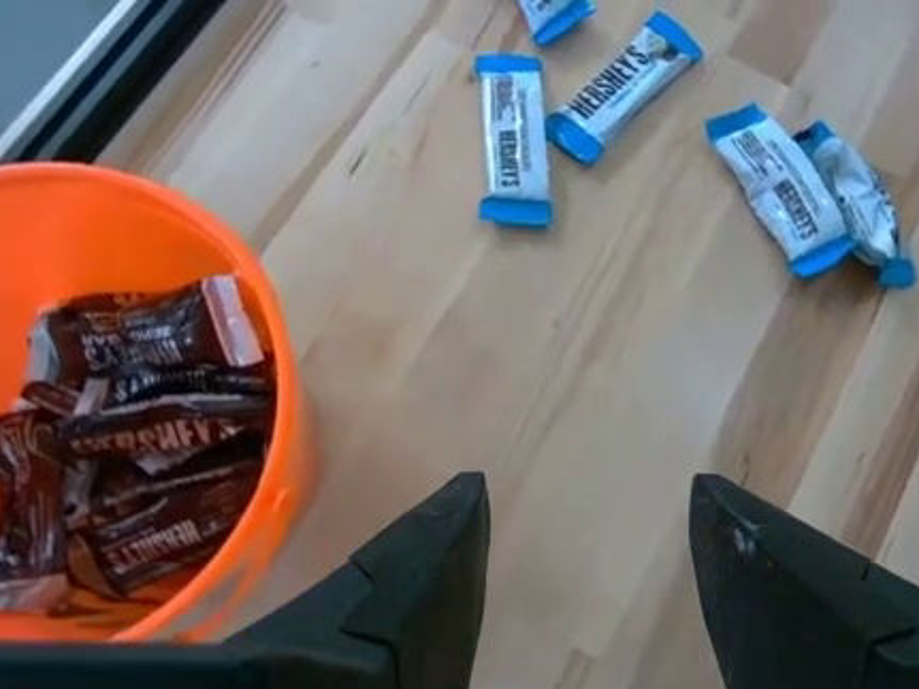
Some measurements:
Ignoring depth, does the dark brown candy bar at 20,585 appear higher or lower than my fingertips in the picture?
Lower.

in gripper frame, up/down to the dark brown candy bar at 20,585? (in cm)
Down: 7.8 cm.

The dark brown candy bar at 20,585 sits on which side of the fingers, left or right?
Left.

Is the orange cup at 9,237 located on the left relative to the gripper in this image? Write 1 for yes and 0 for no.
1

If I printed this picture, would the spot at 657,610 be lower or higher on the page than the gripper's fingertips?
Lower.

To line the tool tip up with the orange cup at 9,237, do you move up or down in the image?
Up.

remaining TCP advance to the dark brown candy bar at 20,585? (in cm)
8.7 cm.

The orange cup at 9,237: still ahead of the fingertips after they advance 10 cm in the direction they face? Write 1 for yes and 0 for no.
1

